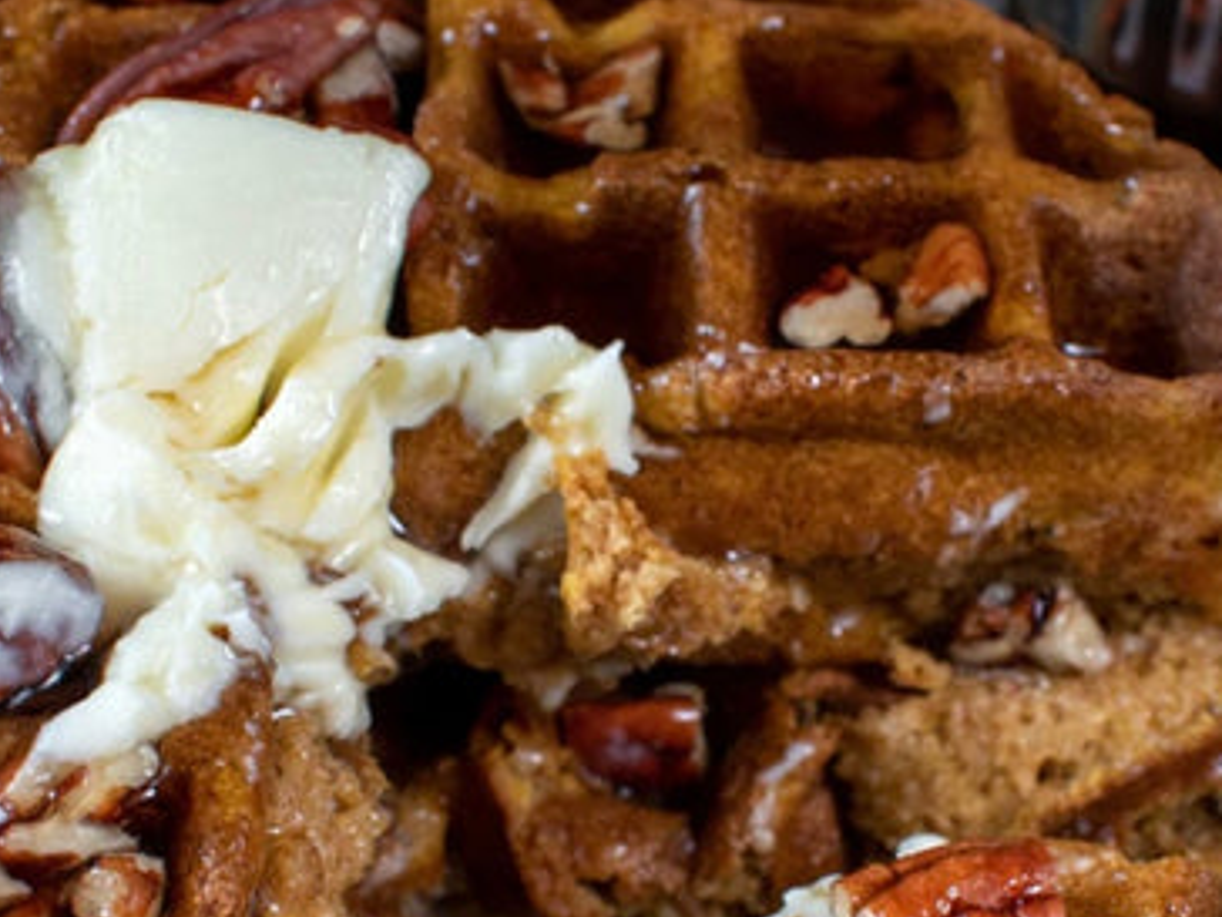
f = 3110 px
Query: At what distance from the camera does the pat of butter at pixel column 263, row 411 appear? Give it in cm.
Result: 23.0 cm from the camera.
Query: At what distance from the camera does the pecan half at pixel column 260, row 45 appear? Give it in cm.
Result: 24.6 cm from the camera.
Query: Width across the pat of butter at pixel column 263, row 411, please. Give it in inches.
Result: Around 1.6 in across.
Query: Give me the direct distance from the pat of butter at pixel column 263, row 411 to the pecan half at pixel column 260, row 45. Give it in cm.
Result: Estimated: 3.4 cm.
